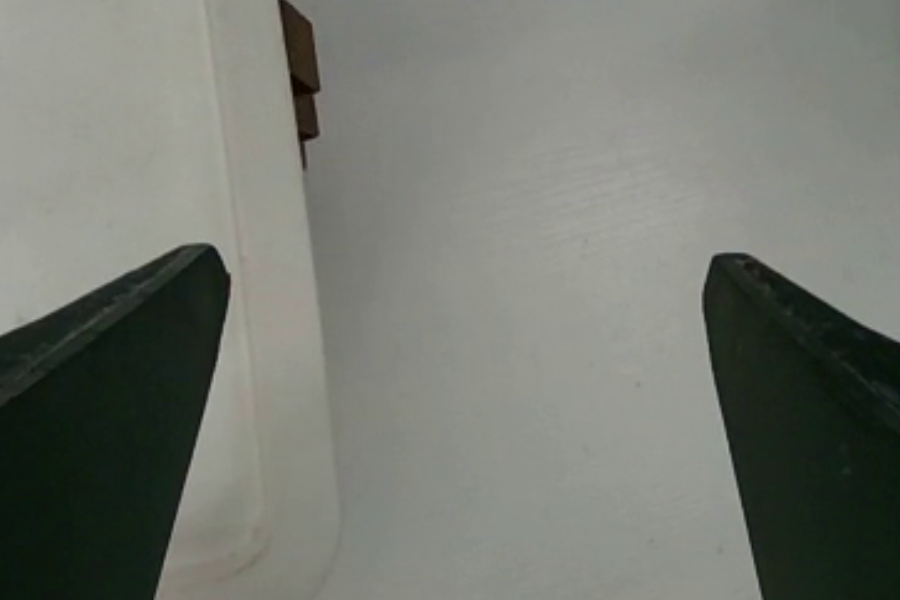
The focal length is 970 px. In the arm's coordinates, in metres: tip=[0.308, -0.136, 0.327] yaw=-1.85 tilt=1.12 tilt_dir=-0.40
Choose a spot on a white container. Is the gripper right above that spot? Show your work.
White container: pixel (229, 45)
Spot straight below the gripper: (324, 340)
Offset right in the image ≈ -0.041 m
Offset up in the image ≈ 0.055 m
Image right, in the arm's axes = (cos(yaw), sin(yaw)) = (cos(-1.85), sin(-1.85)) = (-0.276, -0.961)
Image up, in the arm's axes = (-sin(yaw), cos(yaw)) = (0.961, -0.276)
Move = offset right × image right + offset up × image up = -0.041 × (-0.276, -0.961) + 0.055 × (0.961, -0.276) = (0.064, 0.024) m
Target = tip + move = (0.308, -0.136) + (0.064, 0.024) = (0.372, -0.112) m
Length of the move = √(0.064² + 0.024²) = 0.068 m
Lined up (within 0.02 m)? 0.068 ≥ 0.02, so no
